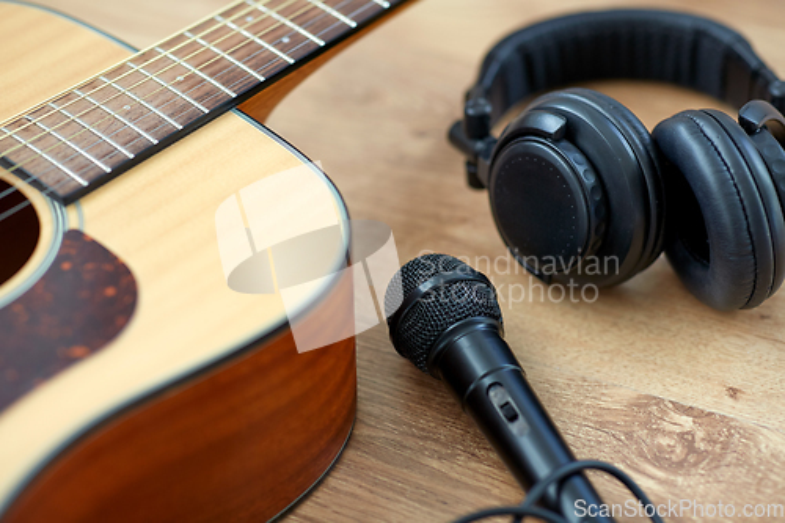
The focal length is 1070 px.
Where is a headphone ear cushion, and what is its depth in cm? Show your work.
Pixel: (715, 214)
Endpoints: (686, 112), (740, 308)
Apparent size = √((740 - 686)² + (308 - 112)²) = 203 px
Actual size ≈ 9.4 cm
Depth = focal length · actual size / apparent size = 1070 · 9.4 / 203 = 49.5 cm
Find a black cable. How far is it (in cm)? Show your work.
Pixel: (556, 478)
Endpoints: (454, 522), (635, 482)
Apparent size = √((635 - 454)² + (522 - 482)²) = 185 px
Actual size ≈ 7.6 cm
Depth = focal length · actual size / apparent size = 1070 · 7.6 / 185 = 44.0 cm
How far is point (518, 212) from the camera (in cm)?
55.7
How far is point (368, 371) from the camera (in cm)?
56.4
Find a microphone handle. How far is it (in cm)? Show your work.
Pixel: (512, 415)
Endpoints: (451, 329), (592, 522)
Apparent size = √((592 - 451)² + (522 - 329)²) = 239 px
Actual size ≈ 10.7 cm
Depth = focal length · actual size / apparent size = 1070 · 10.7 / 239 = 47.9 cm
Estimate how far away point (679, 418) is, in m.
0.527
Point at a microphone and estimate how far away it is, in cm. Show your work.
Pixel: (482, 371)
Endpoints: (407, 264), (598, 522)
Apparent size = √((598 - 407)² + (522 - 264)²) = 321 px
Actual size ≈ 14.9 cm
Depth = focal length · actual size / apparent size = 1070 · 14.9 / 321 = 49.7 cm
